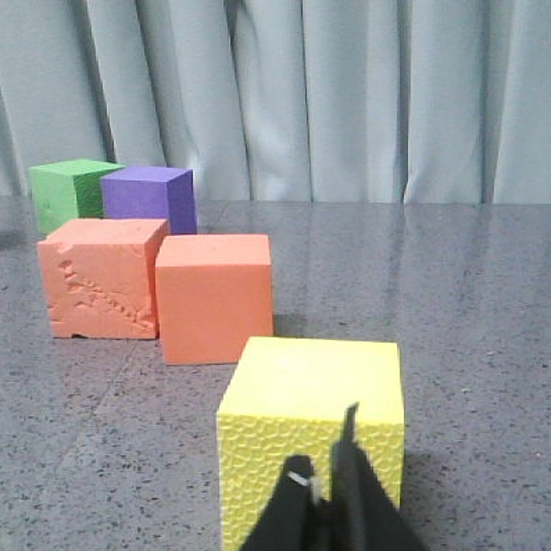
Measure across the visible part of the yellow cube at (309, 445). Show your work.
Real span ≈ 5.9 cm
Endpoints: (219, 449), (402, 441)
Span in pixels = √((402 − 219)² + (449 − 441)²) = 183 px
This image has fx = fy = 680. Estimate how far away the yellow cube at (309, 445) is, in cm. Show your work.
Distance from the camera = focal length × real span / span in pixels = 680 × 5.9 / 183 = 21.9 cm
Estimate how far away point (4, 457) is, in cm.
30.0
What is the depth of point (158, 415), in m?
0.332
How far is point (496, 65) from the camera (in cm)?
71.9
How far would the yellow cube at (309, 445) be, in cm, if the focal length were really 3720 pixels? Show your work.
Distance from the camera = focal length × real span / span in pixels = 3720 × 5.9 / 183 = 119.9 cm
